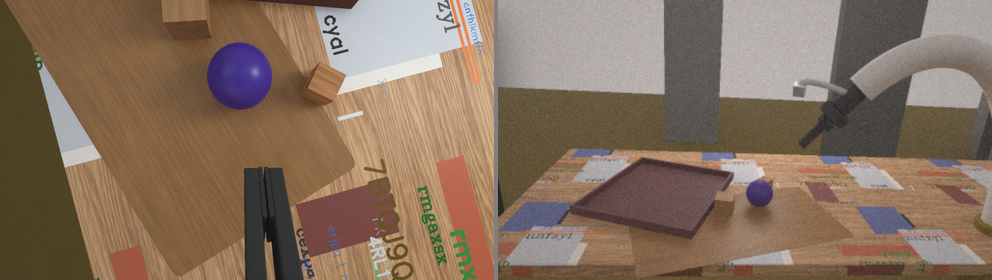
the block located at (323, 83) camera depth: 25.4 centimetres
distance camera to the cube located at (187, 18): 23.9 centimetres
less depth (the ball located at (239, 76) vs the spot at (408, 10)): the ball located at (239, 76)
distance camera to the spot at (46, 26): 27.7 centimetres
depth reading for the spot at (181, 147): 28.0 centimetres
